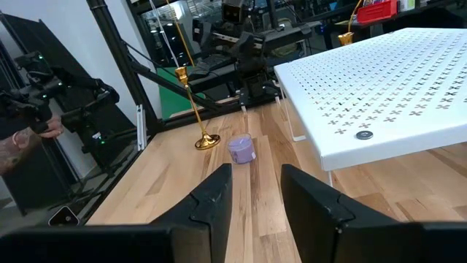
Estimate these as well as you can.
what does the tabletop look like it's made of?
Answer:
wood
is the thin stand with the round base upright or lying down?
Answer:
it's standing upright on the table.
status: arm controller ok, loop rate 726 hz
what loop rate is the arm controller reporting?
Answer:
726 hz
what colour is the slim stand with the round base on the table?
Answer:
gold
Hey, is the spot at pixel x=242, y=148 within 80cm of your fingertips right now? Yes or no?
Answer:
Yes
